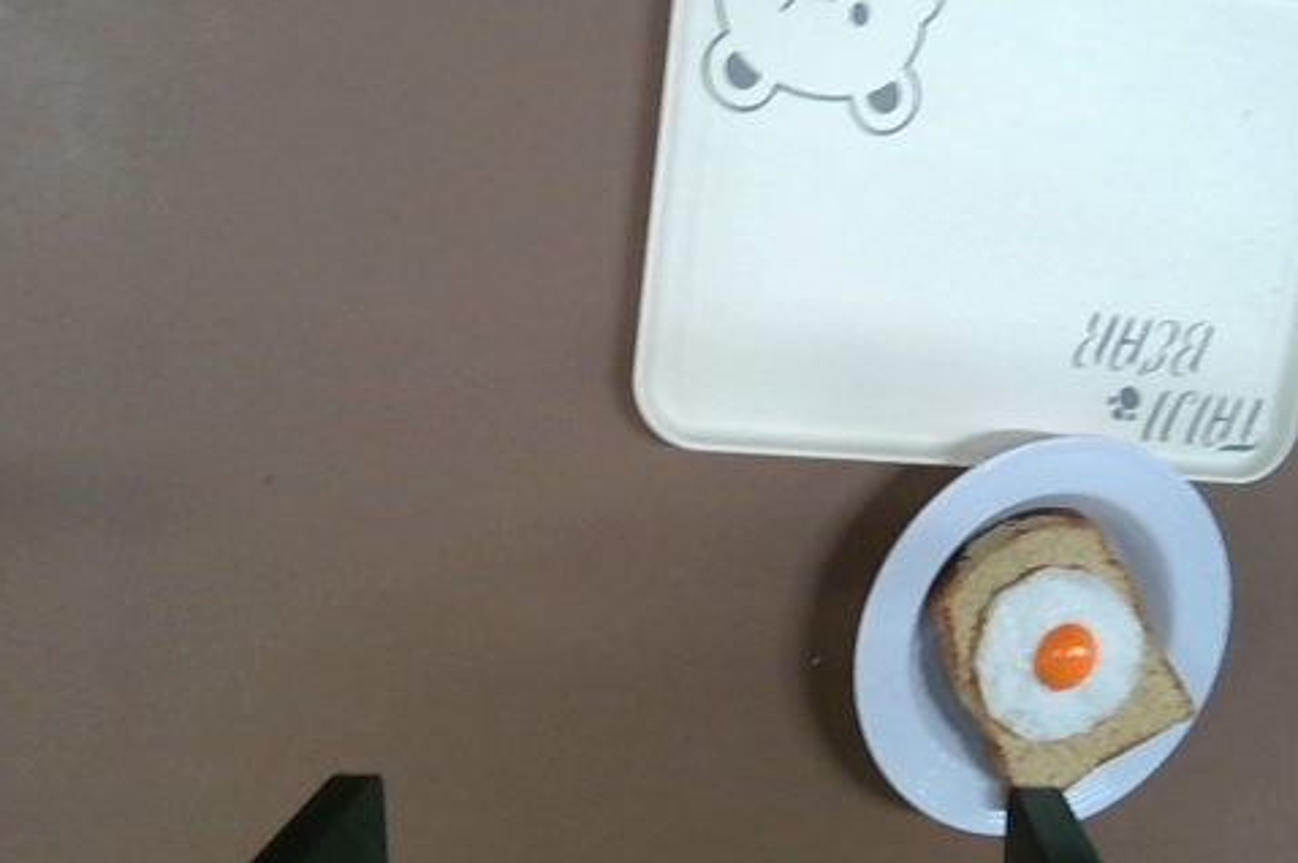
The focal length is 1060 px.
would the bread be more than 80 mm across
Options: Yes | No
Yes
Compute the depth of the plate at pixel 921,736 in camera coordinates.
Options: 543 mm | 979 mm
543 mm
